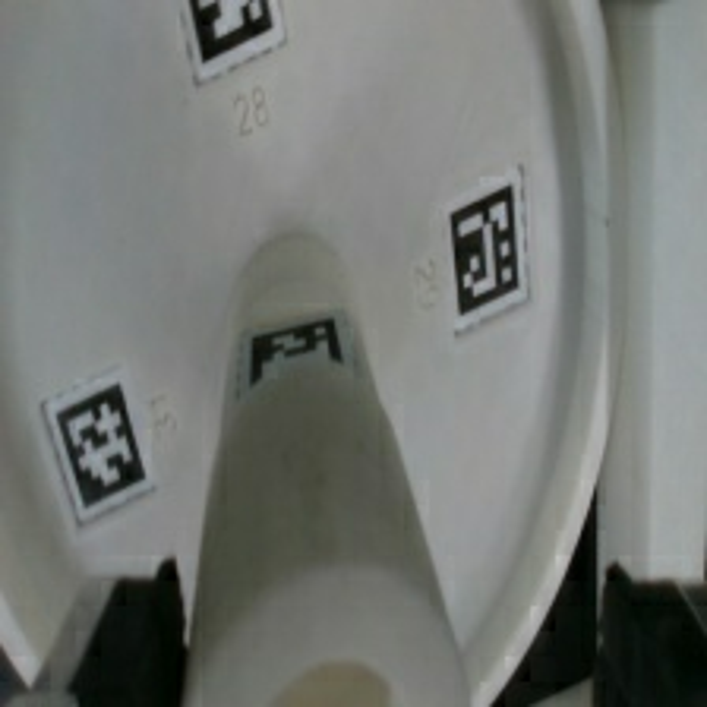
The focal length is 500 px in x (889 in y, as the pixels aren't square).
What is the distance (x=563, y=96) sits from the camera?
148 mm

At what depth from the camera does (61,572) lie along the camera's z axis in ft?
0.509

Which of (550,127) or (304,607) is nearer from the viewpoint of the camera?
(304,607)

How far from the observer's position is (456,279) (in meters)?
0.158

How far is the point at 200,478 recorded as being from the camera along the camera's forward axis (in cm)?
16.1

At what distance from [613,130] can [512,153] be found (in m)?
0.028

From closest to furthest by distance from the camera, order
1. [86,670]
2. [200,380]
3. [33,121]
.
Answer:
[86,670], [33,121], [200,380]

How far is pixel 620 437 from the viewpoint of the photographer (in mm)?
168

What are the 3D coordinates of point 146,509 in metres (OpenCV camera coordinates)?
(-0.068, 0.029, 0.160)

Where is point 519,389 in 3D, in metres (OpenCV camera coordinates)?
(0.054, 0.008, 0.168)

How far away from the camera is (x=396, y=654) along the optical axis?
7.1 centimetres

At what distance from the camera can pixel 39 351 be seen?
0.476 feet

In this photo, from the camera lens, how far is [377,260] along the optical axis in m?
0.154

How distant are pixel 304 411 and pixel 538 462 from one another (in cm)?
10.9

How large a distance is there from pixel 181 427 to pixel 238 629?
9.5 cm

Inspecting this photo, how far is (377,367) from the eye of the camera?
162 mm

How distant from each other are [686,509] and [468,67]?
0.354ft

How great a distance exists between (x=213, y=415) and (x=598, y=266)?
12.1 centimetres

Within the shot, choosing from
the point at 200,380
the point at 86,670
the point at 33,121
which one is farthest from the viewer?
the point at 200,380

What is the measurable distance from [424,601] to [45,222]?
122mm

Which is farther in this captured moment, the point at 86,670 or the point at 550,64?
the point at 550,64

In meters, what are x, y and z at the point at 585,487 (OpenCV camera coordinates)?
(0.076, 0.026, 0.167)
